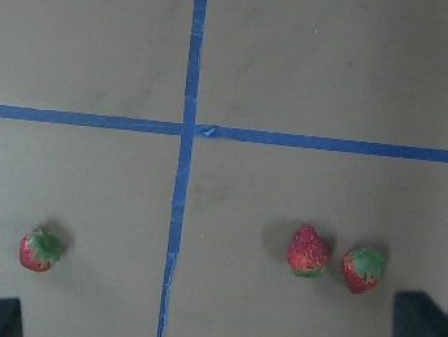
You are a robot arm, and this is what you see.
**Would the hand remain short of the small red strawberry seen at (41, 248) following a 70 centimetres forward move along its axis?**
Nope

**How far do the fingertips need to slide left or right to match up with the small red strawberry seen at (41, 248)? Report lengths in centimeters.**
Left 10.5 centimetres

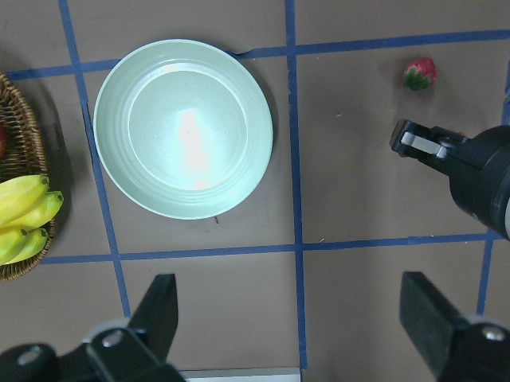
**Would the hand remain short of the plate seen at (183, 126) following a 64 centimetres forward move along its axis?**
Nope

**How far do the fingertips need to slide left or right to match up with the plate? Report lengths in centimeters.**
Left 10.6 centimetres

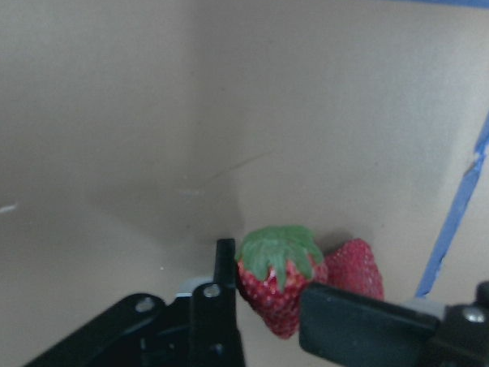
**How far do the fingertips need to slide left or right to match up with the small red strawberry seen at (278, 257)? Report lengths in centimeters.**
Right 0.3 centimetres

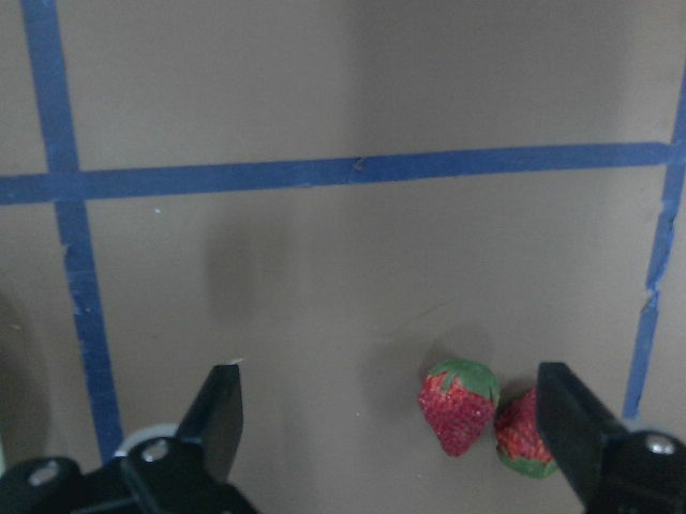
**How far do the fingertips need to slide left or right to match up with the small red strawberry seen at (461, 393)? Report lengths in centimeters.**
Right 3.1 centimetres

